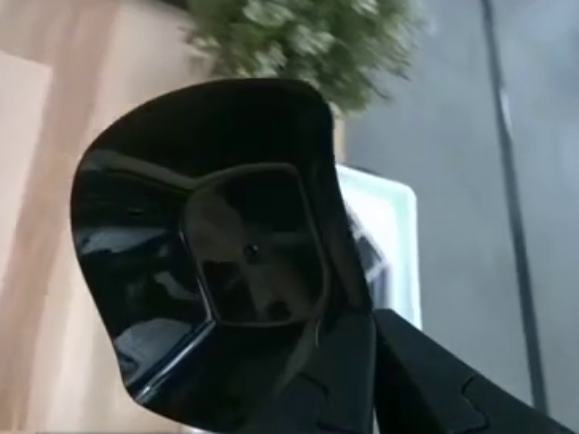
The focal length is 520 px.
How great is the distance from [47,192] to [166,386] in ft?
1.02

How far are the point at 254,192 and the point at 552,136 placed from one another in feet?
8.39

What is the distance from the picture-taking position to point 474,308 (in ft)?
5.72

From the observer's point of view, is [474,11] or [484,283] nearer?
[484,283]

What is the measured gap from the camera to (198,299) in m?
0.15

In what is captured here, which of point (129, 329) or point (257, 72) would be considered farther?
point (257, 72)

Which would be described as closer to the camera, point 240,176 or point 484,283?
point 240,176

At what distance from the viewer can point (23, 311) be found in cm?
37.1

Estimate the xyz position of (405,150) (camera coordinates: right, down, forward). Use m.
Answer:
(0.418, -0.235, 1.840)

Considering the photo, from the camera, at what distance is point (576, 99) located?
8.409ft

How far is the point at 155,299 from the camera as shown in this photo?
14.9 cm

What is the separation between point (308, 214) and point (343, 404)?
0.07 m

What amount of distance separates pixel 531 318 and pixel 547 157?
811 mm

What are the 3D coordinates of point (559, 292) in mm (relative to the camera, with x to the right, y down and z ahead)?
(1079, 303, 1988)

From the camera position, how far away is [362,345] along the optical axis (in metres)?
0.08

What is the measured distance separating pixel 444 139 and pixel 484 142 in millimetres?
235

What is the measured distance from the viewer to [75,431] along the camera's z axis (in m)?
0.36

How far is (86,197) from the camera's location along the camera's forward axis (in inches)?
5.65

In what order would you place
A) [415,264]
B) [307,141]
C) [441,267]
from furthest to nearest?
[441,267], [415,264], [307,141]

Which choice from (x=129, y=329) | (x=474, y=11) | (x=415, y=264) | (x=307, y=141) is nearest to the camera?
(x=307, y=141)

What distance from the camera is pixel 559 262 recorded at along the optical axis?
205.7 cm

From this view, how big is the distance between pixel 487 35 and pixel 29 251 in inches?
95.37

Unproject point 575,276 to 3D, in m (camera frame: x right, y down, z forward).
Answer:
(1.193, 0.249, 2.074)
